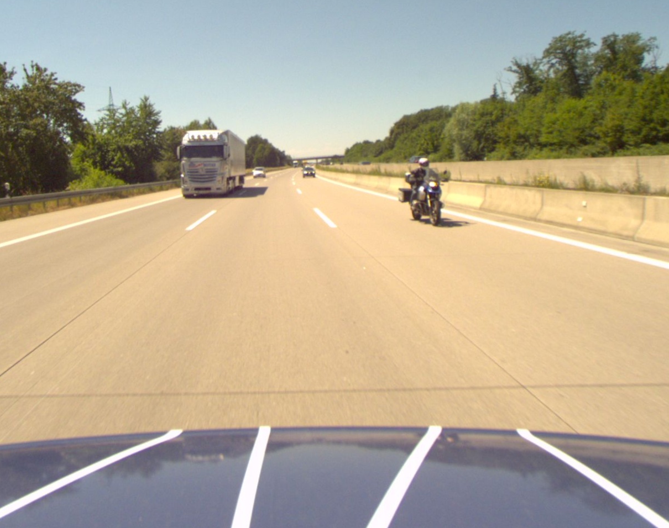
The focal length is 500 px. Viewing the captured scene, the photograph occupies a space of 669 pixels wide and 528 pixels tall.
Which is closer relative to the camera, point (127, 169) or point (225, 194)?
point (225, 194)

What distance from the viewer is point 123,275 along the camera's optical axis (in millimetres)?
7802

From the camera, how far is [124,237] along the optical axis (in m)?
12.2

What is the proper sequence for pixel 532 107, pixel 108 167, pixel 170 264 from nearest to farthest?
pixel 170 264
pixel 108 167
pixel 532 107

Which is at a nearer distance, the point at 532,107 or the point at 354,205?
the point at 354,205

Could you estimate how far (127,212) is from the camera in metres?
19.1

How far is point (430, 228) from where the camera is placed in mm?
13503

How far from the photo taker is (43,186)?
28483 millimetres

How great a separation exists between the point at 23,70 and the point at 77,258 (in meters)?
24.9

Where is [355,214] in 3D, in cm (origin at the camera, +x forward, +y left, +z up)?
(1702, -54, 170)

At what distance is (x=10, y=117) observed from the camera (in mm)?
24269

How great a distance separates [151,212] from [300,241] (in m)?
10.1

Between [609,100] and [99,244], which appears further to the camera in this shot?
[609,100]

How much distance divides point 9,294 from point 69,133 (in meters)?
28.1

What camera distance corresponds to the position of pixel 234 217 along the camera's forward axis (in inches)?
658

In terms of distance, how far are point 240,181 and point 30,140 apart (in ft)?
50.3

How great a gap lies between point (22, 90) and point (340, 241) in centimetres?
2386

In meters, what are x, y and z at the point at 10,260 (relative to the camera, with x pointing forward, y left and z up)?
(8.99, 6.25, 0.02)

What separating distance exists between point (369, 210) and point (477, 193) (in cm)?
373

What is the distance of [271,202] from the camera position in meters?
23.1

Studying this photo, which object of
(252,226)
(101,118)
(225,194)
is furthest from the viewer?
(101,118)

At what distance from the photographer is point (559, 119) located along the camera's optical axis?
191 feet

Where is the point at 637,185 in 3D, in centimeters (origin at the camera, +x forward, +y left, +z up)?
(1126, -611, 171)
